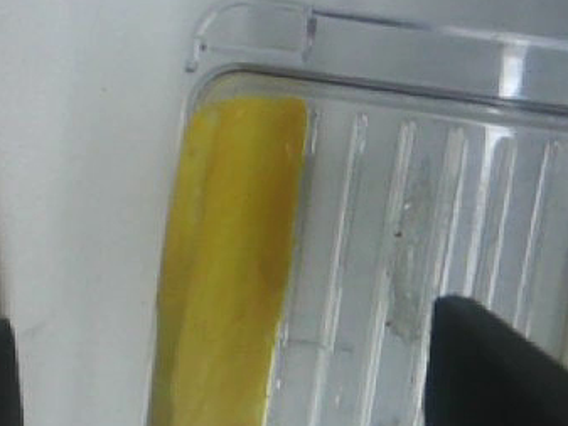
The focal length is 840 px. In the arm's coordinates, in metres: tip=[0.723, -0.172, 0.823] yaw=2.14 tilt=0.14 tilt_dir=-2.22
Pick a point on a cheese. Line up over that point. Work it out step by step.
Cheese: at (225, 265)
Where the gripper would land: (216, 220)
Error right in the image ≈ 0.002 m
Error up in the image ≈ -0.010 m
Image right, in the arm's axes = (cos(yaw), sin(yaw)) = (cos(2.14), sin(2.14)) = (-0.539, 0.842)
Image up, in the arm's axes = (-sin(yaw), cos(yaw)) = (-0.842, -0.539)
Move = error right * image right + error up * image up = 0.002 * (-0.539, 0.842) + (-0.010) * (-0.842, -0.539) = (0.007, 0.007) m
New position = tip + move = (0.723, -0.172) + (0.007, 0.007) = (0.730, -0.165) m
Distance to move = sqrt(0.007^2 + 0.007^2) = 0.010 m
Lined up already (within 0.02 m)? 0.010 < 0.02, so yes
